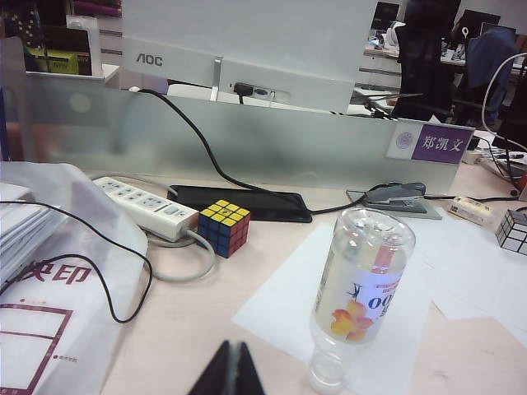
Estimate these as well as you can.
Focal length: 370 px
Suppose a robot must pull the white power strip, not push it, so it ends up further off-centre in the image. Which side of the white power strip should the gripper hold, left or right? Answer in JSON.
=> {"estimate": "left"}
Which way should the white power strip be pushed to move it toward the nearest side edge of the photo, right or left? Answer in JSON.
=> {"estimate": "left"}
If some code reports x(the bottle at 361,288) > x(the colourful cube at 223,226) for this photo, which way across the image, right or left, does its x-axis run? Answer in JSON.
=> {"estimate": "right"}
